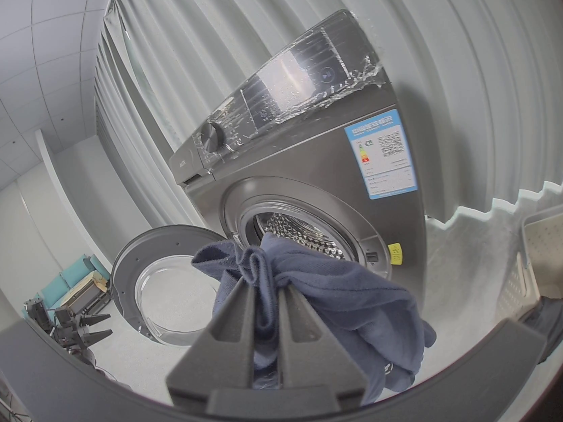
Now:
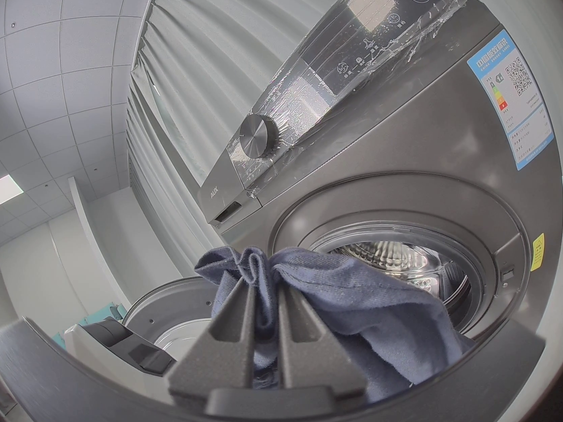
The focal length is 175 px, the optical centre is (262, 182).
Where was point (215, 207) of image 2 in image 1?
[183, 174]
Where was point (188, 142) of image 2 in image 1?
[159, 96]
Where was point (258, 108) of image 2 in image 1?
[214, 117]
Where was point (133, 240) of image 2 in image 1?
[101, 191]
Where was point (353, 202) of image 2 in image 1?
[269, 188]
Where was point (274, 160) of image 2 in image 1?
[222, 155]
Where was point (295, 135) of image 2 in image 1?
[234, 144]
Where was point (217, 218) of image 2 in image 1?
[185, 182]
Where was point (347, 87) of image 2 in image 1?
[263, 127]
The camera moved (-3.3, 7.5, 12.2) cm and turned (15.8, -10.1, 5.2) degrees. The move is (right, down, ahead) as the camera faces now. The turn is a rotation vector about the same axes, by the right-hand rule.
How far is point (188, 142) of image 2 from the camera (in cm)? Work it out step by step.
Match in image 1: (159, 96)
Lens distortion: too large to triangulate
Estimated depth ≈ 131.4 cm
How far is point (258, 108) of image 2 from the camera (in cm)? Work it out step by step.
Match in image 1: (214, 117)
Lens distortion: small
Corrected for the turn = (214, 117) rotated by (-15.8, 10.1, -5.2) degrees = (245, 172)
Parallax in y = 172 - 108 = 64 px
Pixels from centre = 172 - 182 = -10 px
Depth = (focal length * move down - pixels from centre * move ahead) / parallax = (175 * 7.5 - (-10) * 12.2) / 64 = (1312.5 - (-122)) / 64 = 1434.5 / 64 = 22.4 cm
